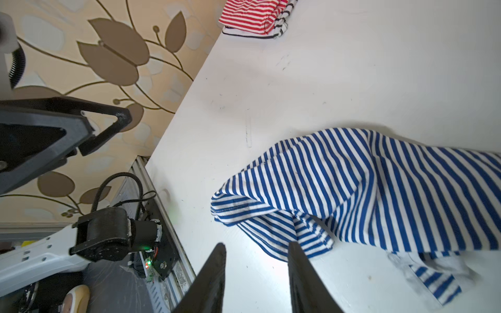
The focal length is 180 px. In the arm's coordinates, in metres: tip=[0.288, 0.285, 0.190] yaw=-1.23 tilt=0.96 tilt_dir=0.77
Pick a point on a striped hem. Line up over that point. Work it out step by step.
Striped hem: at (366, 195)
Going straight down, the gripper lands at: (253, 252)
Error right in the picture ≈ 0.060 m
Error up in the picture ≈ 0.041 m
Picture right, in the arm's axes = (cos(yaw), sin(yaw)) = (cos(-1.23), sin(-1.23)) = (0.334, -0.942)
Picture up, in the arm's axes = (-sin(yaw), cos(yaw)) = (0.942, 0.334)
Move = error right · picture right + error up · picture up = 0.060 · (0.334, -0.942) + 0.041 · (0.942, 0.334) = (0.059, -0.043) m
Target = tip + move = (0.288, 0.285) + (0.059, -0.043) = (0.347, 0.242) m
Distance to move = √(0.059² + (-0.043)²) = 0.073 m
Lined up before moving (within 0.02 m)? 0.073 ≥ 0.02, so no
